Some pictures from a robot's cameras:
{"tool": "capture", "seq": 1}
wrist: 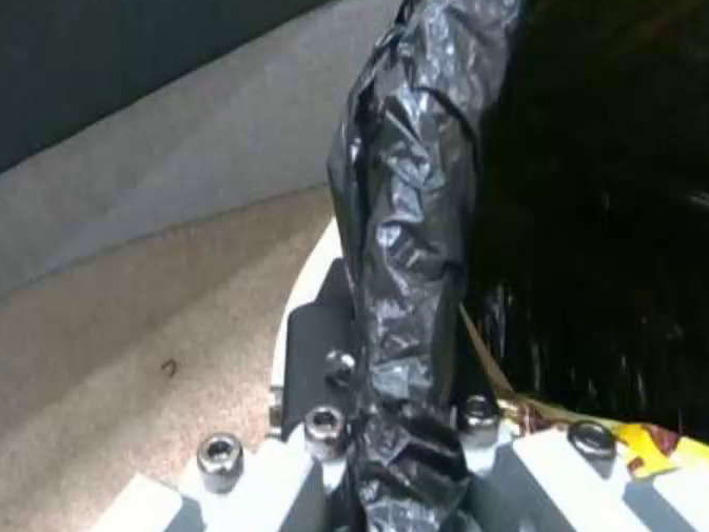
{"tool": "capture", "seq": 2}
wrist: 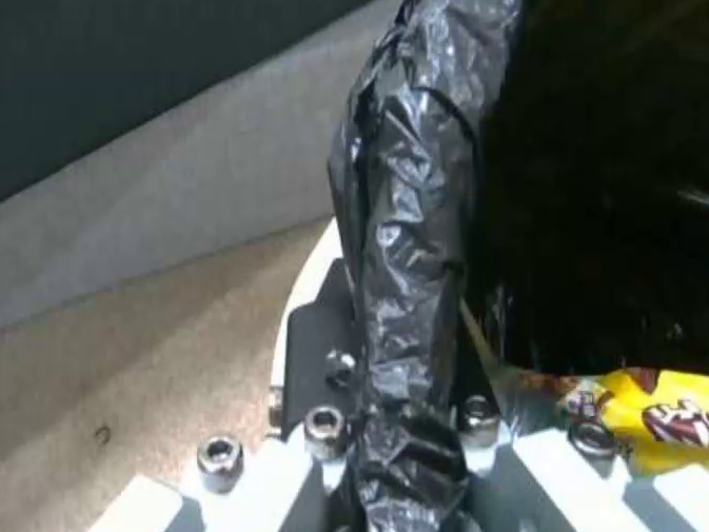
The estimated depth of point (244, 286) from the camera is 54 centimetres.
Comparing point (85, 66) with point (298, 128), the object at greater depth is point (298, 128).
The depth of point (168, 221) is 48 centimetres.
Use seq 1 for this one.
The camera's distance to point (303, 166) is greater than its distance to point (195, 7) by 16 centimetres.
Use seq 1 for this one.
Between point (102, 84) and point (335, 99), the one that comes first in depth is point (102, 84).
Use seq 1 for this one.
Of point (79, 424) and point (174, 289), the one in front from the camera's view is point (79, 424).
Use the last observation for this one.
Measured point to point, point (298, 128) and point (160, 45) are 15 centimetres apart.
